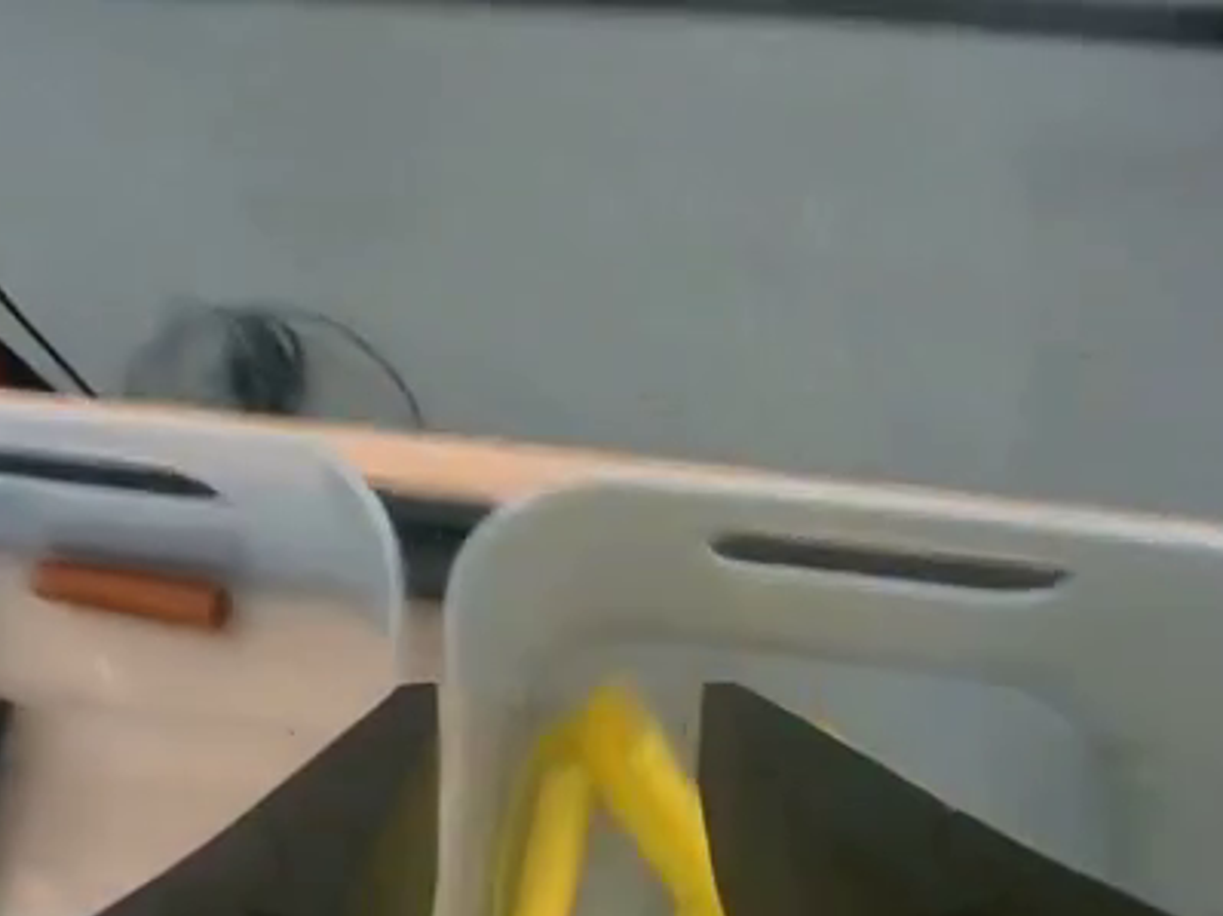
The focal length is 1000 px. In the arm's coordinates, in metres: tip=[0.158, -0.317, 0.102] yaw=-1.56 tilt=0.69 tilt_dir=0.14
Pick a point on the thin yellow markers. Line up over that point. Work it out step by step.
Thin yellow markers: pixel (553, 844)
Where the gripper would land: (586, 799)
Offset right in the picture: about -0.007 m
Offset up in the picture: about -0.008 m
Picture right, in the arm's axes = (cos(yaw), sin(yaw)) = (cos(-1.56), sin(-1.56)) = (0.011, -1.000)
Picture up, in the arm's axes = (-sin(yaw), cos(yaw)) = (1.000, 0.011)
Move = offset right * picture right + offset up * picture up = -0.007 * (0.011, -1.000) + (-0.008) * (1.000, 0.011) = (-0.008, 0.007) m
New position = tip + move = (0.158, -0.317) + (-0.008, 0.007) = (0.150, -0.310) m
Length of the move = sqrt((-0.008)^2 + 0.007^2) = 0.011 m
Lined up to begin with (within 0.02 m)? 0.011 < 0.02, so yes
